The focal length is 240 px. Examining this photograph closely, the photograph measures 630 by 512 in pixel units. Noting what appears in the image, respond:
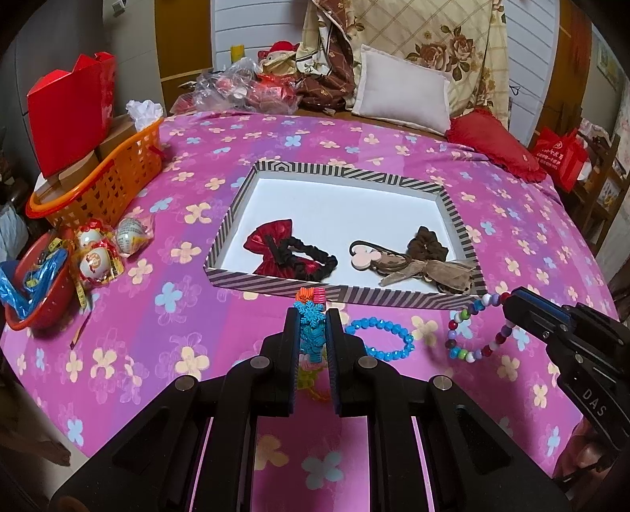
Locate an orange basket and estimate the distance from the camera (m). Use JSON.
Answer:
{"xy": [116, 173], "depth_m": 0.297}

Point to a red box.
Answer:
(72, 114)

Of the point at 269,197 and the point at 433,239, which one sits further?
the point at 269,197

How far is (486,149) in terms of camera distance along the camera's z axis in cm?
62.7

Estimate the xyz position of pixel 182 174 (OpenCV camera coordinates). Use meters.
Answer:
(-0.267, -0.166, 0.423)

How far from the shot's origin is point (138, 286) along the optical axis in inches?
10.08

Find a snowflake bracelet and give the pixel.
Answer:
(312, 314)

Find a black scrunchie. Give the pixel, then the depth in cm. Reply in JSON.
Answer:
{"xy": [314, 259], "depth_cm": 29.3}

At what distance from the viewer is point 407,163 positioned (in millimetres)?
471

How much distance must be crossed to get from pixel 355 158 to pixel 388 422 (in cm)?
50.6

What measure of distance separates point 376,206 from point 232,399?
358 millimetres

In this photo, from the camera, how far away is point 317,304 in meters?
0.121

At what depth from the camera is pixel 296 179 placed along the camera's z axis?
401mm

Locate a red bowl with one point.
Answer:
(36,312)

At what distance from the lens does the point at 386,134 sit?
0.590 meters

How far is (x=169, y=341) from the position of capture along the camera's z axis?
0.713ft

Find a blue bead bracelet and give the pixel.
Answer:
(382, 336)

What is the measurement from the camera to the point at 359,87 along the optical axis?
0.786 m

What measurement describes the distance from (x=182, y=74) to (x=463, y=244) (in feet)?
4.586

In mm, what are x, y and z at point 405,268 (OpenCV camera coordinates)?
(105, 15, 270)

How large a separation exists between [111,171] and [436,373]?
537 millimetres

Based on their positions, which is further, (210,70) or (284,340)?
(210,70)

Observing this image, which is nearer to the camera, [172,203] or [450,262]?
[450,262]
